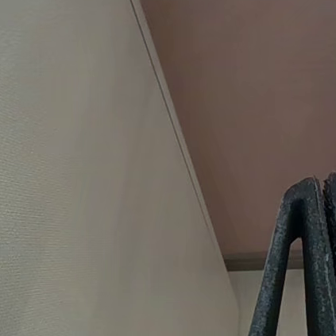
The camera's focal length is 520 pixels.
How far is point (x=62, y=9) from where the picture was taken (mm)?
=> 351 mm.
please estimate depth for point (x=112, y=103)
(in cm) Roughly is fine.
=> 41 cm, roughly.
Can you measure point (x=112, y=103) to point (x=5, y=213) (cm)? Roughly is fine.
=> My estimate is 16 cm.
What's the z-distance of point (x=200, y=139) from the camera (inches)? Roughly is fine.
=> Roughly 29 in from the viewpoint.
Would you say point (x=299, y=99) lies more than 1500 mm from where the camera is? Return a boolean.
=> false
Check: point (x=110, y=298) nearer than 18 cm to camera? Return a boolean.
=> false
